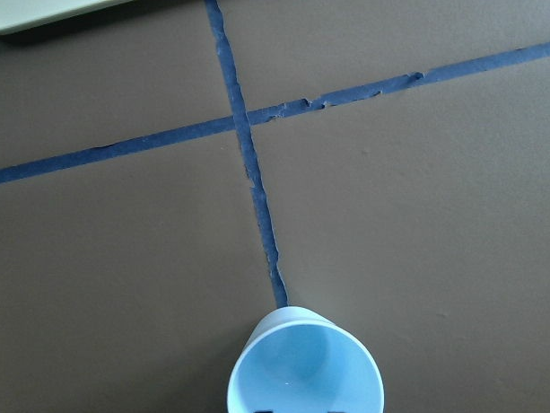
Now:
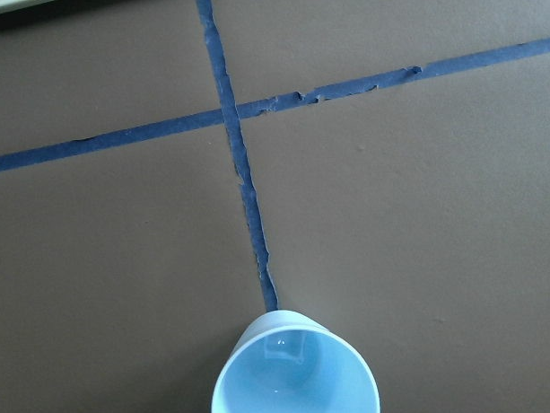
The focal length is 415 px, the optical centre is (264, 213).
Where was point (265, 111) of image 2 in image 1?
[274, 118]
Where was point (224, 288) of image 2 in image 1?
[237, 286]
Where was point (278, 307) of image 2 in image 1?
[288, 303]
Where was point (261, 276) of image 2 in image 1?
[272, 275]
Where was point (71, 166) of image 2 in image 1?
[92, 172]
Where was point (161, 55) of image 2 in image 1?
[175, 65]
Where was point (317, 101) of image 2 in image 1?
[323, 107]
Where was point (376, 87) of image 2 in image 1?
[380, 93]
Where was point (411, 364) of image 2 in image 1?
[415, 356]
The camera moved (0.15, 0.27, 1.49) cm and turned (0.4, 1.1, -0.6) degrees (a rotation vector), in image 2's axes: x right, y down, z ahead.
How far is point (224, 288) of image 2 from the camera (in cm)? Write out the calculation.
Match in image 1: (237, 286)
Lens distortion: small
Without the rotation = (237, 286) rotated by (-0.4, -1.1, 0.6) degrees = (228, 289)
Shift in x = 228 - 224 = 4 px, too small to triangulate
Depth by eye ~ 27.2 cm
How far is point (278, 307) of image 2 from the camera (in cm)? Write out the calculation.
Match in image 1: (288, 303)
Lens distortion: small
Without the rotation = (288, 303) rotated by (-0.4, -1.1, 0.6) degrees = (279, 306)
Shift in x = 279 - 278 = 1 px, too small to triangulate
Depth by eye ~ 27.3 cm
